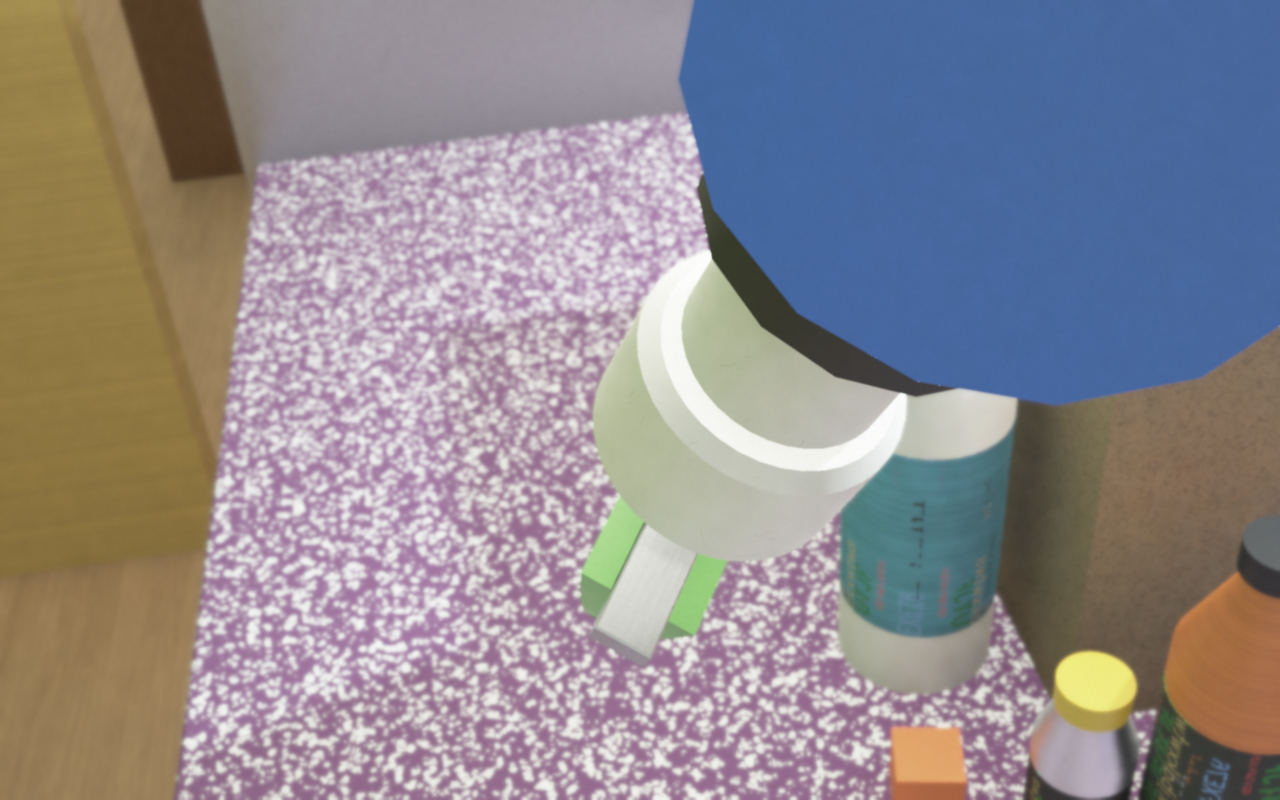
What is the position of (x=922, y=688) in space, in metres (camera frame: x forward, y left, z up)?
(0.735, -0.138, -0.140)

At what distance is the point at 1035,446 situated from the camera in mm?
697

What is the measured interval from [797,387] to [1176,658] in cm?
34.0

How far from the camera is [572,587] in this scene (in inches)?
31.96

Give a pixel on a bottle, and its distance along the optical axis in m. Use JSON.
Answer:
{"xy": [1085, 734], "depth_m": 0.592}

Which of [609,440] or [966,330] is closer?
[966,330]

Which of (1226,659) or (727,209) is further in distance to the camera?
(1226,659)

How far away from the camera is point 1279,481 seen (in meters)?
0.641

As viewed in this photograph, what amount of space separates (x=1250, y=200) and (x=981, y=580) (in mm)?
527

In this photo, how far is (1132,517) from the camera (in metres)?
0.639

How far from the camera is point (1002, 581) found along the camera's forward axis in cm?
77.6

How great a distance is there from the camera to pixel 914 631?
711 mm

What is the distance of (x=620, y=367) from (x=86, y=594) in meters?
1.846

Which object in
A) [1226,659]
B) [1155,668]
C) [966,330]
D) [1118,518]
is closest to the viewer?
[966,330]

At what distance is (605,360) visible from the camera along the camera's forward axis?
0.973 metres

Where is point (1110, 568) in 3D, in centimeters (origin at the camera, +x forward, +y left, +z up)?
(65.6, -20.4, -7.3)

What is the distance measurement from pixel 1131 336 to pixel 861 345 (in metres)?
0.039

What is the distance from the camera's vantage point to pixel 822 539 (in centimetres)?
82.9
